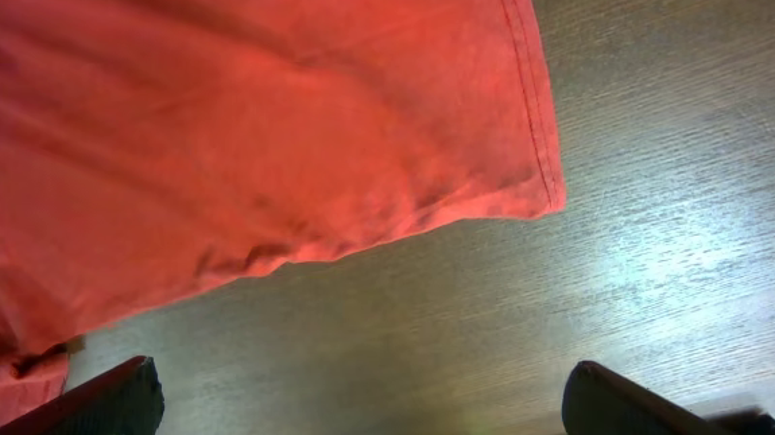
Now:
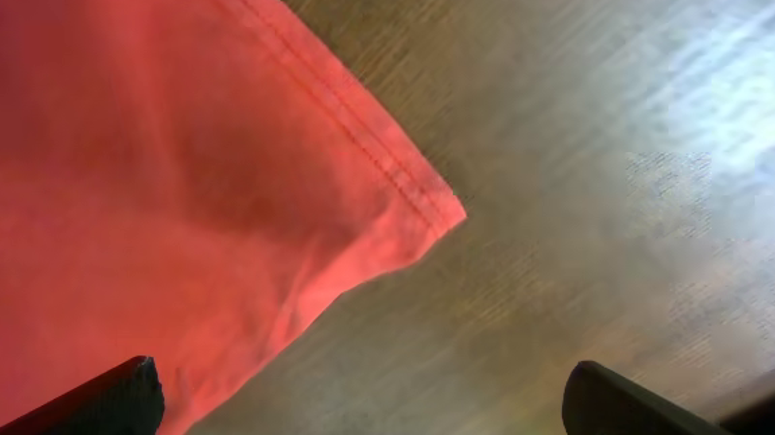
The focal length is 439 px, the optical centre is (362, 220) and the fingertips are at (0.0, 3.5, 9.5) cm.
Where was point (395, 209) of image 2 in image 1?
[535, 181]
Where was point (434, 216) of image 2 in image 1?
[554, 197]
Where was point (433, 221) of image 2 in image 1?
[552, 200]
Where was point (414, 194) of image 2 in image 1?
[548, 179]
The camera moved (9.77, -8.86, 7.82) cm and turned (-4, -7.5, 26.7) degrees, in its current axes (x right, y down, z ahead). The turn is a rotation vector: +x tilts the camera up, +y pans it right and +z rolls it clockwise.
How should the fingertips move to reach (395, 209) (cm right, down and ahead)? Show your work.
In image 1: (535, 181)
Lens distortion: small
Corrected for the turn = (535, 181) rotated by (4, 7.5, -26.7) degrees = (560, 54)
Disparity in x = 560 - 395 = 165 px
Pixels from centre = 560 - 362 = 198 px
Depth = (focal length · move right - pixels from centre · move ahead) / disparity = (439 · 9.77 - 198 · 7.82) / 165 = (4289.03 - 1548.36) / 165 = 2740.67 / 165 = 16.6 cm
Right of the camera = (x - centre x) · depth / focal length = (395 - 362) · 16.6 / 439 = 1.2 cm
Down from the camera = (y - centre y) · depth / focal length = (209 - 220) · 16.6 / 439 = -0.4 cm
Offset = (right, down, depth) - fingertips = (1.2, -0.4, 16.6) - (0.0, 3.5, 9.5) = (1.2, -3.9, 7.1) cm
If I closed now, would that point be between the fingertips? no
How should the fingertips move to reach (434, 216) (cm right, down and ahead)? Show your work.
In image 1: (554, 197)
Lens distortion: small
Corrected for the turn = (554, 197) rotated by (4, 7.5, -26.7) degrees = (587, 60)
Disparity in y = 60 - 216 = -156 px
Pixels from centre = 60 - 220 = -160 px
Depth = (focal length · move down - pixels from centre · move ahead) / disparity = (439 · (-8.86) - (-160) · 7.82) / (-156) = (-3889.54 - (-1251.2)) / (-156) = -2638.34 / (-156) = 16.9 cm
Right of the camera = (x - centre x) · depth / focal length = (434 - 362) · 16.9 / 439 = 2.8 cm
Down from the camera = (y - centre y) · depth / focal length = (216 - 220) · 16.9 / 439 = -0.2 cm
Offset = (right, down, depth) - fingertips = (2.8, -0.2, 16.9) - (0.0, 3.5, 9.5) = (2.8, -3.7, 7.4) cm
If I closed now, would that point be between the fingertips? no
